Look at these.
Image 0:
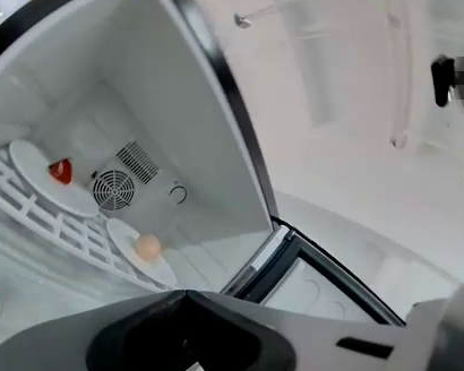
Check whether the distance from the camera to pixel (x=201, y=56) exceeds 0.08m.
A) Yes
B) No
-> A
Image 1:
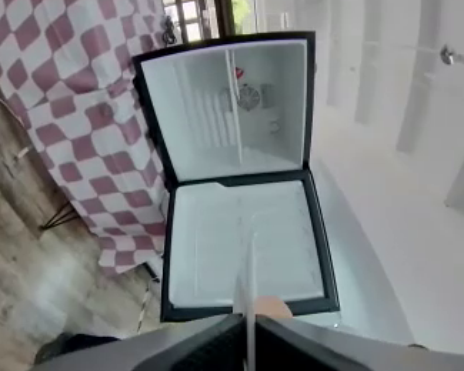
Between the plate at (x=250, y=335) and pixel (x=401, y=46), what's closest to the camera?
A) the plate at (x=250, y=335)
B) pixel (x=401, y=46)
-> A
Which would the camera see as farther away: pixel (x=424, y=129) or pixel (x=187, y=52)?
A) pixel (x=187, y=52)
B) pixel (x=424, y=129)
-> B
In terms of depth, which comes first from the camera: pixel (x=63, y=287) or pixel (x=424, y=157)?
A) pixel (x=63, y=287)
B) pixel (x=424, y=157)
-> A
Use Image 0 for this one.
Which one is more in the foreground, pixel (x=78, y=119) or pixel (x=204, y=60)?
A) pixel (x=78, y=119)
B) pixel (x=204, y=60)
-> B
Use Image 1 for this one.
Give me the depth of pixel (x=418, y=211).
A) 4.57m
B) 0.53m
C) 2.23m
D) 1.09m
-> C
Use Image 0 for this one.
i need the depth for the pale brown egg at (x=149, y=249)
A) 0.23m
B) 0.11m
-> A
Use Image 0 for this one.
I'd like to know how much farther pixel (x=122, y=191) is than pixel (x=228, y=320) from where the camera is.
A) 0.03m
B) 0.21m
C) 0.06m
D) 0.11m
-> B
